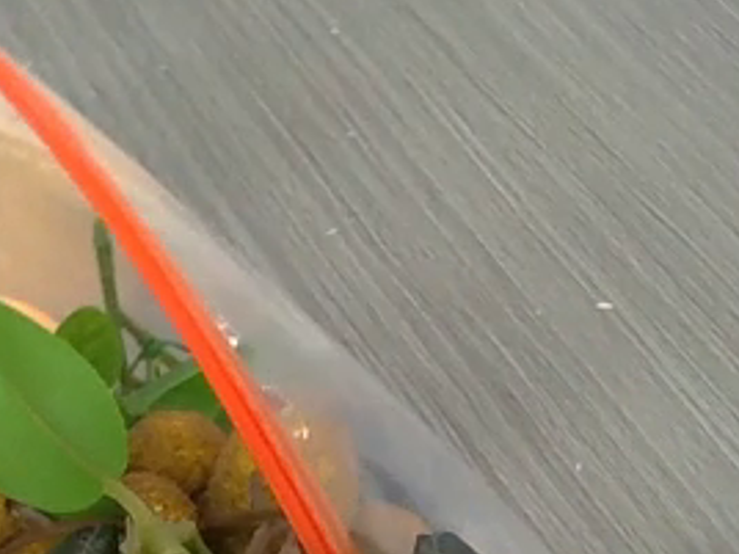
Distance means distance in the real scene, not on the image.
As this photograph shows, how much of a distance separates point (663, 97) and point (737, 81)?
0.040m

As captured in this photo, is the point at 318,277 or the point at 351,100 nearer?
the point at 318,277

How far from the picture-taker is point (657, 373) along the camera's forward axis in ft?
1.396

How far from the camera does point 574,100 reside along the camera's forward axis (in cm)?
51.3

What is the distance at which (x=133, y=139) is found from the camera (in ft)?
1.529

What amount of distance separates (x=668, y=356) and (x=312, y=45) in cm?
21.5

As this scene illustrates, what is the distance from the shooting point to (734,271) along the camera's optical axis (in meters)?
0.463

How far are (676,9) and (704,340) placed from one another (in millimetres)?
199

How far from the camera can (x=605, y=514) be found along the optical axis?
38.4 centimetres

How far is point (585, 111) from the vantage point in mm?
510

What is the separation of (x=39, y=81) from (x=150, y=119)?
53mm

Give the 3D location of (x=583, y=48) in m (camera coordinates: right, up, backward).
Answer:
(0.099, 0.105, -0.537)

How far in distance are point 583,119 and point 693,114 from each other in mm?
53

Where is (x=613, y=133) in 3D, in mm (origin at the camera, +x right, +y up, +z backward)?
(107, 62, -504)

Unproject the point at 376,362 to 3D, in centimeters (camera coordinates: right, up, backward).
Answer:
(0.2, -3.3, -41.2)

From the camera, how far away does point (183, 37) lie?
50.9 cm

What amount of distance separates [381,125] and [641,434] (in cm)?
17.7

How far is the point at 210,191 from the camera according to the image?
1.489 feet

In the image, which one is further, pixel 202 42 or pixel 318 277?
pixel 202 42

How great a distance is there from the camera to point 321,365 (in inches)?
15.84
